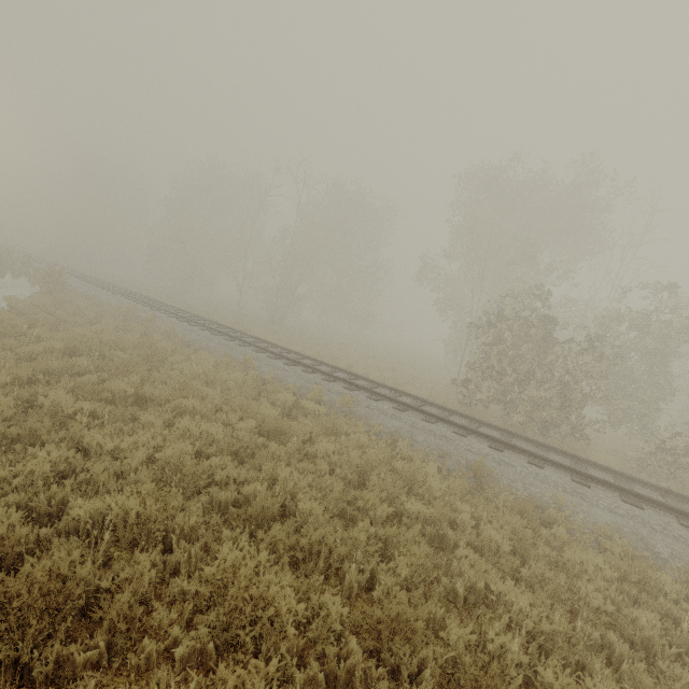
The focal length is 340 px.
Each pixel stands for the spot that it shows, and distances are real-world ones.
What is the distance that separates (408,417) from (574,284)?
2143 cm

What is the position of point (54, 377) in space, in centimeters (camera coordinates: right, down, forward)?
(-665, 75, 790)

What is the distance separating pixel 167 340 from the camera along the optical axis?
13977 mm

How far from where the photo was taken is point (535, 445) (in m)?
10.5

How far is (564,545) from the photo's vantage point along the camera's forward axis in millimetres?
6367

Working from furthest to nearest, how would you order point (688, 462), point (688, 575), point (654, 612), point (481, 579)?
point (688, 462), point (688, 575), point (654, 612), point (481, 579)

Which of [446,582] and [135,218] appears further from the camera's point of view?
[135,218]

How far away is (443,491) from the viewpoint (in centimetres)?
663

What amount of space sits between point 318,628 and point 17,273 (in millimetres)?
30506

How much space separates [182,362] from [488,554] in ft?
33.5

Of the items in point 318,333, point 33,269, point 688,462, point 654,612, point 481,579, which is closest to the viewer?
point 481,579

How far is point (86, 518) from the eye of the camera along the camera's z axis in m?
4.09

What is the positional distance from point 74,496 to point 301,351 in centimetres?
1533

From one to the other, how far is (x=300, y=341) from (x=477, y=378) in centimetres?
1274

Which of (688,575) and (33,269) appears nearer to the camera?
(688,575)

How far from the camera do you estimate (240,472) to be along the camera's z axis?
5605 mm

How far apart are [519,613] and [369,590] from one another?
1.81 m

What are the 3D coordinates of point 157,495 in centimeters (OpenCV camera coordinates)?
(-242, 196, 446)

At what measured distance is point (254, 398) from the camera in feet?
34.0

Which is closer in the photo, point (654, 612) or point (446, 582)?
point (446, 582)
